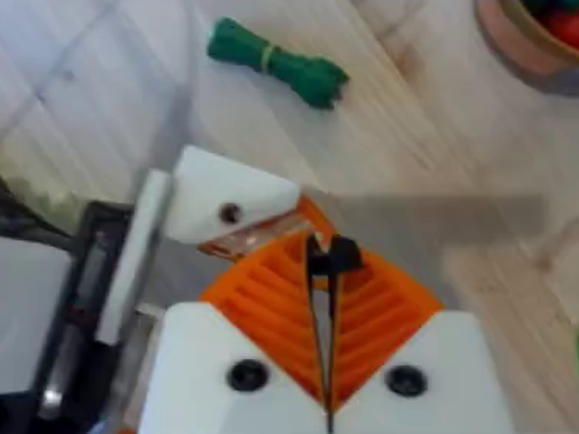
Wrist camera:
> The white holder at (200,188) — depth?
[a] 105 millimetres [b] 158 millimetres [c] 239 millimetres
[c] 239 millimetres
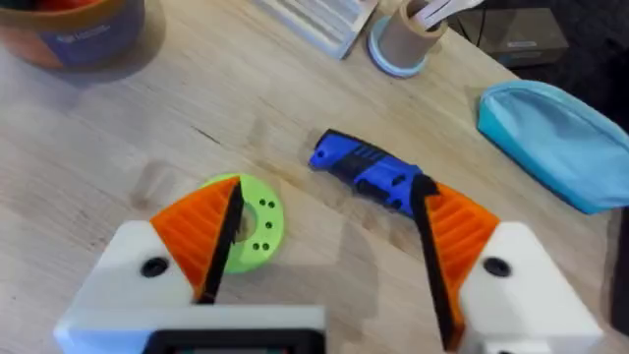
> The blue screwdriver at (364,169) — depth?
[a] 701 millimetres [b] 356 millimetres
[b] 356 millimetres
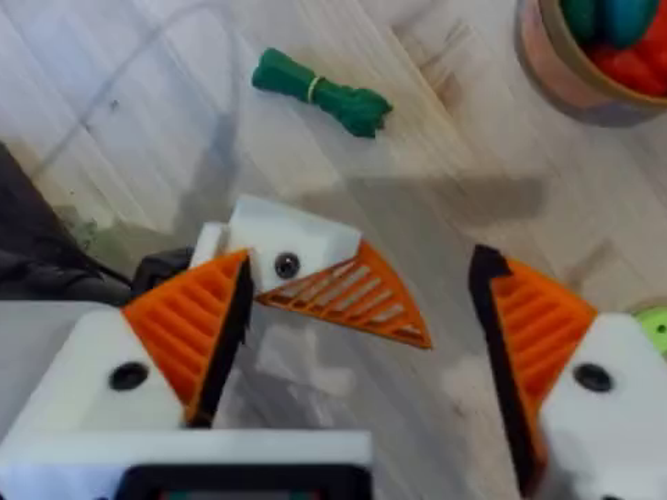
> Point (370,25) — depth?
[a] 185 millimetres [b] 364 millimetres
[b] 364 millimetres
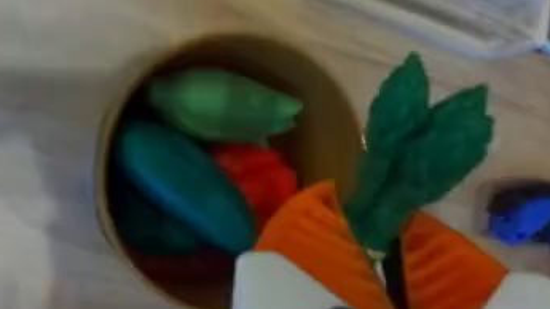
> Point (206,102) — depth?
[a] 470 millimetres [b] 281 millimetres [c] 784 millimetres
[b] 281 millimetres
